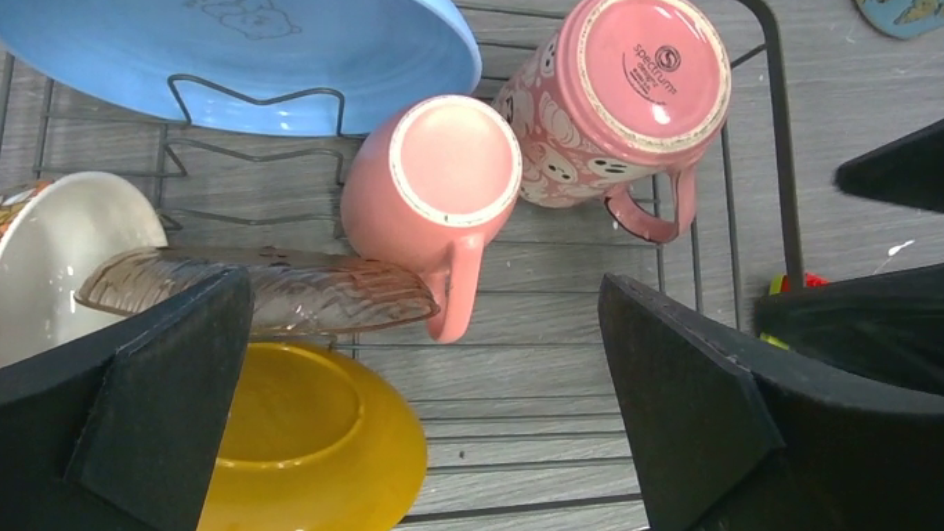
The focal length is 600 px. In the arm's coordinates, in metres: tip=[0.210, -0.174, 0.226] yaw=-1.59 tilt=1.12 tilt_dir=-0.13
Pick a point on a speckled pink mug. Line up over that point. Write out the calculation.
Speckled pink mug: at (621, 89)
Going straight down, the gripper lands at: (376, 311)
Gap right in the image ≈ 0.104 m
Gap up in the image ≈ 0.098 m
Image right, in the arm's axes = (cos(yaw), sin(yaw)) = (cos(-1.59), sin(-1.59)) = (-0.019, -1.000)
Image up, in the arm's axes = (-sin(yaw), cos(yaw)) = (1.000, -0.019)
Move = gap right * image right + gap up * image up = 0.104 * (-0.019, -1.000) + 0.098 * (1.000, -0.019) = (0.096, -0.106) m
Target = tip + move = (0.210, -0.174) + (0.096, -0.106) = (0.306, -0.280) m
Distance to move = sqrt(0.096^2 + (-0.106)^2) = 0.143 m
Lined up before the move (within 0.02 m)? 0.143 >= 0.02, so no
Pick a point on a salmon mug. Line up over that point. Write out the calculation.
Salmon mug: at (436, 180)
Going straight down, the gripper lands at: (376, 311)
Gap right in the image ≈ 0.025 m
Gap up in the image ≈ 0.055 m
Image right, in the arm's axes = (cos(yaw), sin(yaw)) = (cos(-1.59), sin(-1.59)) = (-0.019, -1.000)
Image up, in the arm's axes = (-sin(yaw), cos(yaw)) = (1.000, -0.019)
Move = gap right * image right + gap up * image up = 0.025 * (-0.019, -1.000) + 0.055 * (1.000, -0.019) = (0.055, -0.026) m
Target = tip + move = (0.210, -0.174) + (0.055, -0.026) = (0.265, -0.200) m
Distance to move = sqrt(0.055^2 + (-0.026)^2) = 0.061 m
Lined up before the move (within 0.02 m)? 0.061 >= 0.02, so no
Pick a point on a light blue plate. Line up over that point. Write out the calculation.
Light blue plate: at (221, 14)
Going straight down, the gripper lands at: (376, 311)
Gap right in the image ≈ -0.069 m
Gap up in the image ≈ 0.130 m
Image right, in the arm's axes = (cos(yaw), sin(yaw)) = (cos(-1.59), sin(-1.59)) = (-0.019, -1.000)
Image up, in the arm's axes = (-sin(yaw), cos(yaw)) = (1.000, -0.019)
Move = gap right * image right + gap up * image up = -0.069 * (-0.019, -1.000) + 0.130 * (1.000, -0.019) = (0.131, 0.067) m
Target = tip + move = (0.210, -0.174) + (0.131, 0.067) = (0.341, -0.107) m
Distance to move = sqrt(0.131^2 + 0.067^2) = 0.147 m
Lined up before the move (within 0.02 m)? 0.147 >= 0.02, so no
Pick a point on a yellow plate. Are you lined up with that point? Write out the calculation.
Yellow plate: at (310, 450)
Going straight down, the gripper lands at: (376, 311)
Gap right in the image ≈ -0.021 m
Gap up in the image ≈ -0.051 m
Image right, in the arm's axes = (cos(yaw), sin(yaw)) = (cos(-1.59), sin(-1.59)) = (-0.019, -1.000)
Image up, in the arm's axes = (-sin(yaw), cos(yaw)) = (1.000, -0.019)
Move = gap right * image right + gap up * image up = -0.021 * (-0.019, -1.000) + (-0.051) * (1.000, -0.019) = (-0.051, 0.022) m
Target = tip + move = (0.210, -0.174) + (-0.051, 0.022) = (0.159, -0.152) m
Distance to move = sqrt((-0.051)^2 + 0.022^2) = 0.056 m
Lined up (within 0.02 m)? 0.056 >= 0.02, so no
